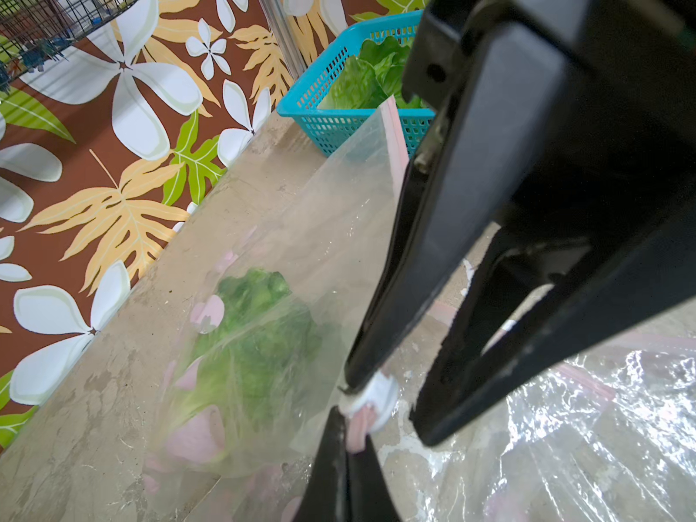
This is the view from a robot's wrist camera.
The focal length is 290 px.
<question>Find the depth of the spot at pixel (290, 95).</question>
<answer>46.3 cm</answer>
<question>How far does the spot at pixel (416, 274) lie from the point of view of this shot?</question>
<answer>6.6 cm</answer>
<question>Give me the depth of the spot at pixel (513, 500).</question>
<answer>21.4 cm</answer>
<question>Which of the two, the spot at pixel (563, 317) or the spot at pixel (319, 85), is further from the camera?</question>
<answer>the spot at pixel (319, 85)</answer>
<question>If I'm looking through this camera, how far away is the spot at pixel (605, 470)?</question>
<answer>20.8 cm</answer>
